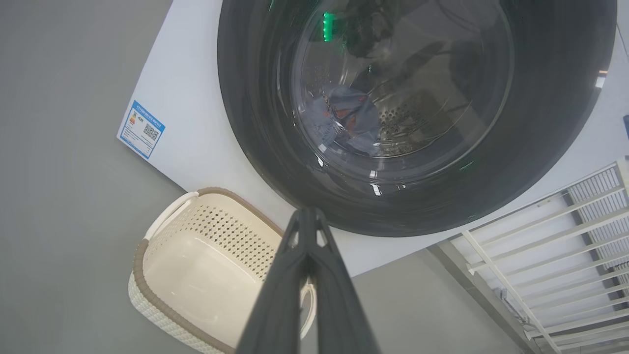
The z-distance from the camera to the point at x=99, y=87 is 541 millimeters.
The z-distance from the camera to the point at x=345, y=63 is 376 millimeters.
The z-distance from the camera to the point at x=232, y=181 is 503 millimeters.
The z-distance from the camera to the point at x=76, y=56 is 538 millimeters.
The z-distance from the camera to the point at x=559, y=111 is 301 millimeters.
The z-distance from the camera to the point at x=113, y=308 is 368 millimeters.
